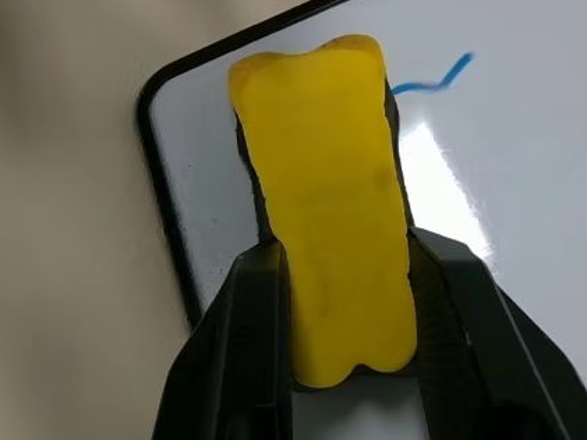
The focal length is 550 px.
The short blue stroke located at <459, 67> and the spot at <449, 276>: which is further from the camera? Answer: the short blue stroke located at <459, 67>
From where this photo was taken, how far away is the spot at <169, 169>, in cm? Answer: 12.2 cm
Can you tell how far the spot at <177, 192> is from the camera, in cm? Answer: 12.0 cm
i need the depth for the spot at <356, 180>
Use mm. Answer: 96 mm
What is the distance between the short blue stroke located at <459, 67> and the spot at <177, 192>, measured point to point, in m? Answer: 0.067 m
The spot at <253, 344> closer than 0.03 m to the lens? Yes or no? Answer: no
